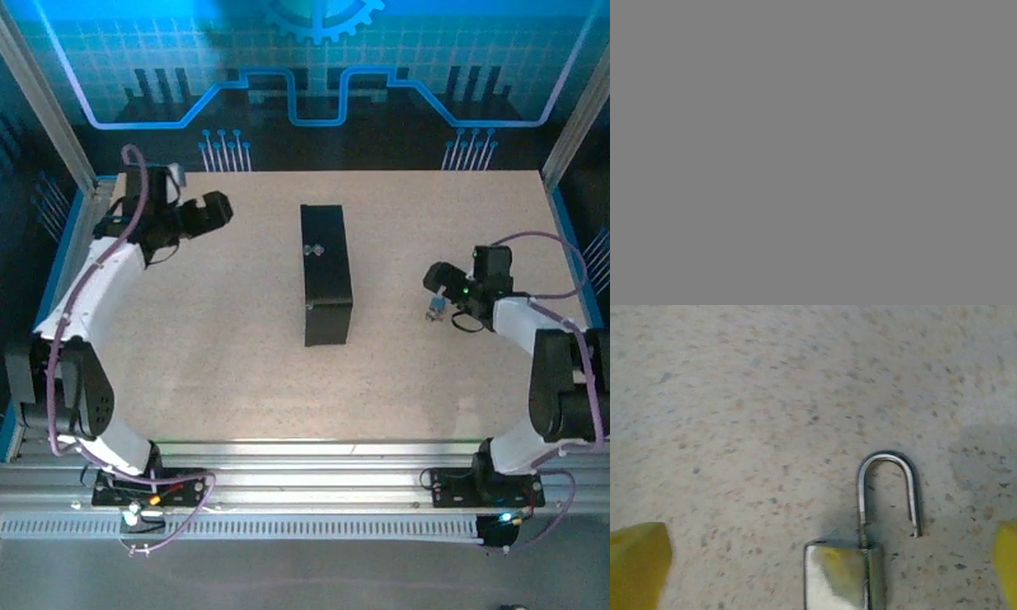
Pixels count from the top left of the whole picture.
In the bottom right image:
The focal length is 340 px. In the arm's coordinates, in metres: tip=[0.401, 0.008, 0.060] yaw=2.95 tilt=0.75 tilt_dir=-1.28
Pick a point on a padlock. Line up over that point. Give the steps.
Padlock: at (842, 581)
Spot straight below the gripper: (879, 519)
Offset right in the picture ≈ -0.011 m
Offset up in the picture ≈ -0.022 m
Picture right, in the arm's axes = (cos(yaw), sin(yaw)) = (cos(2.95), sin(2.95)) = (-0.982, 0.190)
Picture up, in the arm's axes = (-sin(yaw), cos(yaw)) = (-0.190, -0.982)
Move = offset right × picture right + offset up × picture up = -0.011 × (-0.982, 0.190) + (-0.022) × (-0.190, -0.982) = (0.015, 0.020) m
Goal = tip + move = (0.401, 0.008) + (0.015, 0.020) = (0.416, 0.028) m
Distance to move = √(0.015² + 0.020²) = 0.025 m
Lined up to begin with (within 0.02 m)? 0.025 ≥ 0.02, so no
